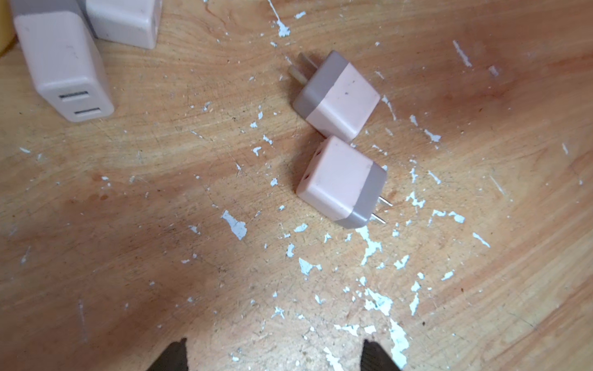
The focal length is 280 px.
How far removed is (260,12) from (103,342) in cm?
22.1

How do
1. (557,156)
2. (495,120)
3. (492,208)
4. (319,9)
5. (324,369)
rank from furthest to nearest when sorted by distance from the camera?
1. (557,156)
2. (495,120)
3. (492,208)
4. (319,9)
5. (324,369)

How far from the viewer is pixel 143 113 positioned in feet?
0.533

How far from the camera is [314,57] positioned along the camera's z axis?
21.5 cm

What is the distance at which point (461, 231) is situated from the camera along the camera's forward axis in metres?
0.233

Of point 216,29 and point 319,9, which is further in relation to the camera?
point 319,9

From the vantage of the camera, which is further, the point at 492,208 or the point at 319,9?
the point at 492,208

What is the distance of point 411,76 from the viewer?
0.807 feet

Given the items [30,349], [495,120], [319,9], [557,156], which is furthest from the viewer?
[557,156]

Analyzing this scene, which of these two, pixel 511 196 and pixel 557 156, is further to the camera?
pixel 557 156

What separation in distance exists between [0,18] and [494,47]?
0.376m

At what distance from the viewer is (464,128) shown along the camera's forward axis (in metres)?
0.256

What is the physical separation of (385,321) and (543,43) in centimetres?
32.4

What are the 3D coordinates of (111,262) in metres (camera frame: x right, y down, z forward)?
(-0.102, 0.040, 0.141)

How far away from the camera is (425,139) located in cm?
23.8

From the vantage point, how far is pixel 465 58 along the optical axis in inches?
10.78

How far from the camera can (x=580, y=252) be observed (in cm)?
27.7

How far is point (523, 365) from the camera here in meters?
0.229

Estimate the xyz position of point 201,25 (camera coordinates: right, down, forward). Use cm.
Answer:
(-6.6, -10.1, 18.7)

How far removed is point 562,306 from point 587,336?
0.117ft

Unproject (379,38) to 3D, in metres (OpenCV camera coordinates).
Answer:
(0.067, -0.113, 0.241)

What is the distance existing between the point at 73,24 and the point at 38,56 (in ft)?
0.068
